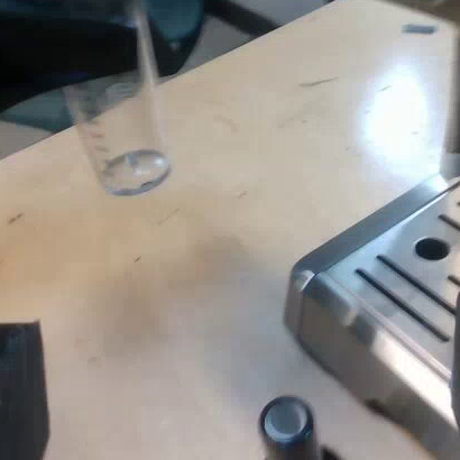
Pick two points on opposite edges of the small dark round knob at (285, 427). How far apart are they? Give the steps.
Real size: about 2.4 cm
Opposite edges: (259, 427), (314, 427)
Size in pixels = 314 - 259 = 55 px
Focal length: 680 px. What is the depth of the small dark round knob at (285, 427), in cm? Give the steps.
Depth = focal length * real size / size in pixels = 680 * 2.4 / 55 = 29.7 cm
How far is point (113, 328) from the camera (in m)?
0.456
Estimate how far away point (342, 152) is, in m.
0.561
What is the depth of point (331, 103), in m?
0.619
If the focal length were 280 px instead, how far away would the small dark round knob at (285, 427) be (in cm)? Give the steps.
Depth = focal length * real size / size in pixels = 280 * 2.4 / 55 = 12.2 cm
